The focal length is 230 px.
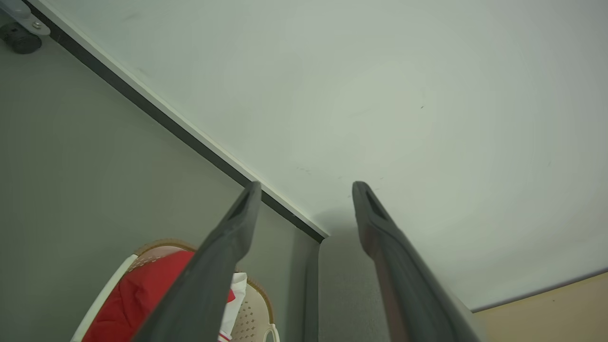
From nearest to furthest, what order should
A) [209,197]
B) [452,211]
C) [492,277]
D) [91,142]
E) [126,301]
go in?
[126,301] → [91,142] → [209,197] → [452,211] → [492,277]

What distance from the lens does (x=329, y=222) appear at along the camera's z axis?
889 millimetres

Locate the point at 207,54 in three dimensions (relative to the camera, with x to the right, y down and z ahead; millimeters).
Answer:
(-230, -297, 529)

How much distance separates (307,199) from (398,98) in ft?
1.399

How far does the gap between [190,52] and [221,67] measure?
7.4cm

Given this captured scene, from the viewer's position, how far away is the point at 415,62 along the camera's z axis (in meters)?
0.538

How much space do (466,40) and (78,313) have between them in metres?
0.925

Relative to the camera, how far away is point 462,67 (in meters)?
0.540

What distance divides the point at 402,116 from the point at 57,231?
78.2 centimetres

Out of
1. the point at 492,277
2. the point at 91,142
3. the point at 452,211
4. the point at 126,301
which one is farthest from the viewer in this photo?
the point at 492,277

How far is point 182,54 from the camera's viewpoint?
1.726 feet

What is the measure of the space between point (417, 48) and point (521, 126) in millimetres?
401

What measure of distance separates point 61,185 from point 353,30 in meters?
0.663

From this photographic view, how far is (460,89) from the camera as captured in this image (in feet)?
1.877

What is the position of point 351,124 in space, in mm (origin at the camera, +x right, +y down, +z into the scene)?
(127, -159, 638)

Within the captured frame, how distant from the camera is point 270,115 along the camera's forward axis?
623mm

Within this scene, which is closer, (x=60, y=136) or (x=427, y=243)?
(x=60, y=136)

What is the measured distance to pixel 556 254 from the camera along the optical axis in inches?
40.37

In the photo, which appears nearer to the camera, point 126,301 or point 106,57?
point 126,301

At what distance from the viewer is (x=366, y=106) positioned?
60.6 centimetres

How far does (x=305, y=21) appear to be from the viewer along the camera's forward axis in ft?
1.605

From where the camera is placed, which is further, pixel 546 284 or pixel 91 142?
pixel 546 284

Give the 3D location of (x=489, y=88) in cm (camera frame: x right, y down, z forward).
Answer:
(46.9, -23.7, 56.6)
